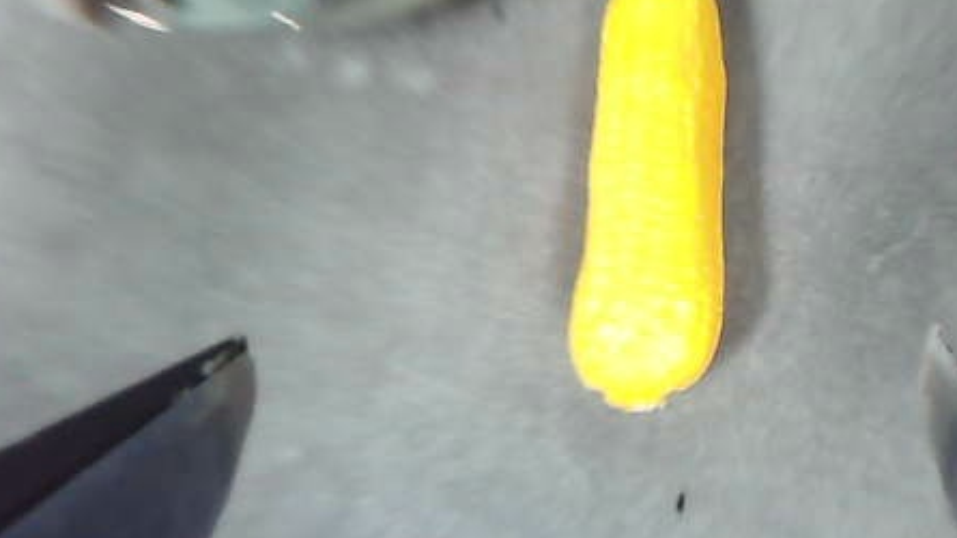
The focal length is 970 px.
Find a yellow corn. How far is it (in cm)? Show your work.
Pixel: (650, 282)
Opposite edges: (590, 176), (721, 183)
Apparent span = √((721 − 590)² + (183 − 176)²) = 131 px
Actual span ≈ 3.7 cm
Distance = focal length × actual span ÷ apparent span = 970 × 3.7 ÷ 131 = 27.4 cm
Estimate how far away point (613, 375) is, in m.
0.257
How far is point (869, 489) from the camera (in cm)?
26.9
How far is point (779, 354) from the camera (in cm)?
28.3
